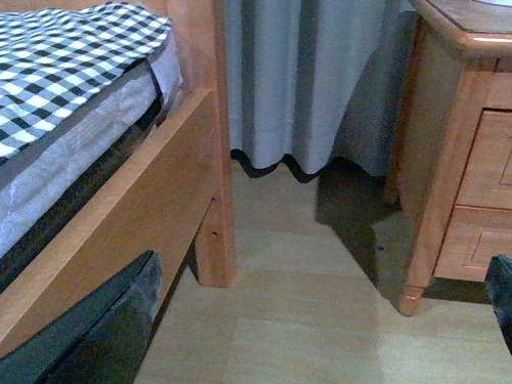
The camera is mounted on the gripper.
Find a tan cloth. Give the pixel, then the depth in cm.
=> tan cloth not visible
